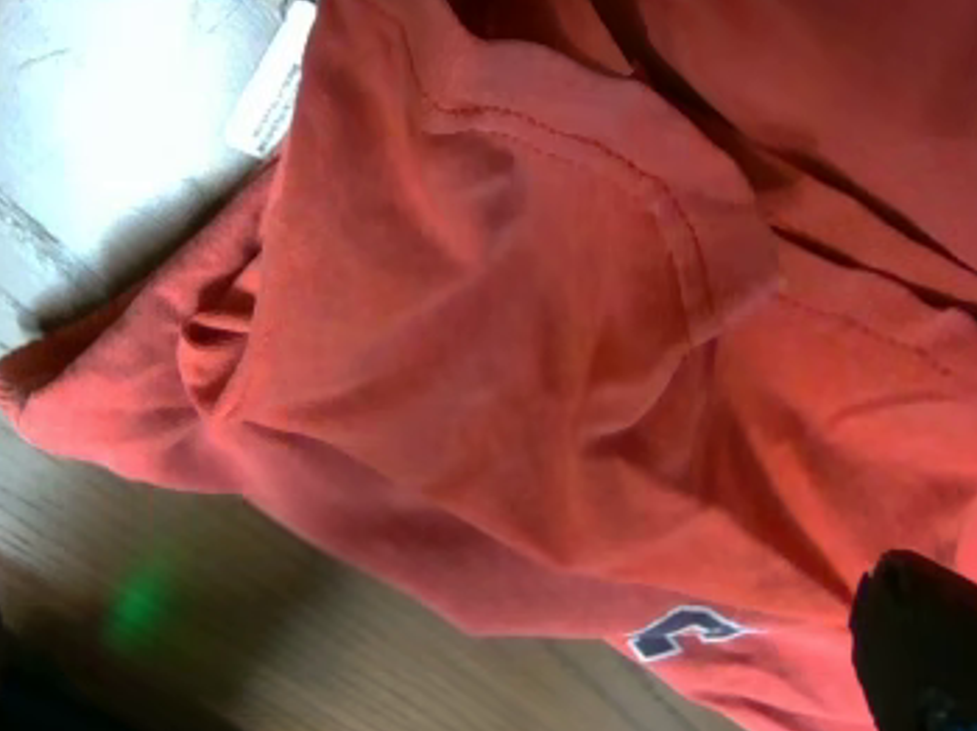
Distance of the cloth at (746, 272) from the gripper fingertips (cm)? Close to 9.5 centimetres.
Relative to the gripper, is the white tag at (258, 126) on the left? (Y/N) Y
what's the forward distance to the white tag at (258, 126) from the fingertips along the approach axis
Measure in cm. 9.4 centimetres forward.
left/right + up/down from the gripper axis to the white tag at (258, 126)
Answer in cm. Shift 3.1 centimetres left and 2.4 centimetres up.
